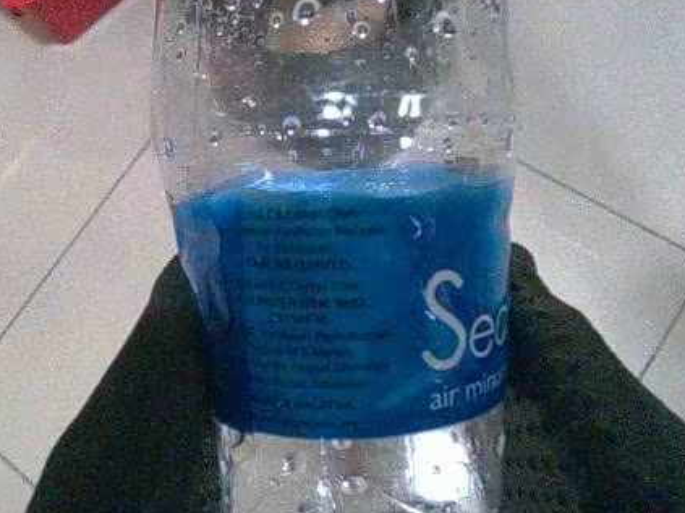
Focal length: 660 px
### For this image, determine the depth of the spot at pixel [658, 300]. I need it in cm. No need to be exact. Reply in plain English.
The distance between the lens and the spot at pixel [658, 300] is 62 centimetres.

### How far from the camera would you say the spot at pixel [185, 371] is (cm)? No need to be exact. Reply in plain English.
Relative to the camera, the spot at pixel [185, 371] sits at a depth of 7 centimetres.

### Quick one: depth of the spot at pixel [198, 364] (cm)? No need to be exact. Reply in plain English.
The distance from the camera to the spot at pixel [198, 364] comes out to 8 centimetres.

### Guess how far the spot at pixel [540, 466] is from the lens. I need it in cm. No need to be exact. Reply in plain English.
From the viewpoint of this photo, the spot at pixel [540, 466] is 7 centimetres away.

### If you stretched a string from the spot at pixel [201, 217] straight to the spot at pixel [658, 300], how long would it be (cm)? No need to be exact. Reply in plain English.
As the crow flies, the spot at pixel [201, 217] to the spot at pixel [658, 300] is 63 centimetres.

